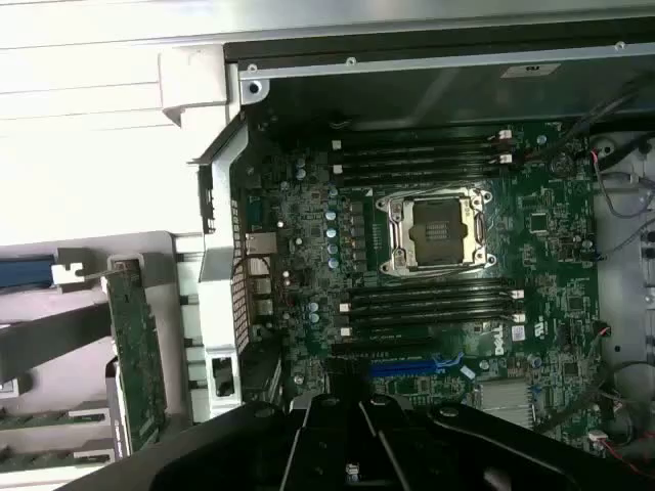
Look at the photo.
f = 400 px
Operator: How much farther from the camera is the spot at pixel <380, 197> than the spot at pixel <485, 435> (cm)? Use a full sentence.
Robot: How much farther the spot at pixel <380, 197> is than the spot at pixel <485, 435> from the camera: 26.2 cm.
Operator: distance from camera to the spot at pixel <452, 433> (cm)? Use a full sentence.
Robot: The depth of the spot at pixel <452, 433> is 9.5 cm.
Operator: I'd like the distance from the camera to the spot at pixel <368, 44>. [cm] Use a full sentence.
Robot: The depth at the spot at pixel <368, 44> is 20.8 cm.
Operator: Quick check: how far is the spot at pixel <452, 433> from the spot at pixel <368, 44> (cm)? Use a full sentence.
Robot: Going straight from the spot at pixel <452, 433> to the spot at pixel <368, 44> covers 18.8 cm.
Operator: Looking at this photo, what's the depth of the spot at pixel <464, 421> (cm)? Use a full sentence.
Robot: The estimated depth of the spot at pixel <464, 421> from the camera is 9.8 cm.
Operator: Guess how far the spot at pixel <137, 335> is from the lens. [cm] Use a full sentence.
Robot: In this image, the depth of the spot at pixel <137, 335> is roughly 31.7 cm.
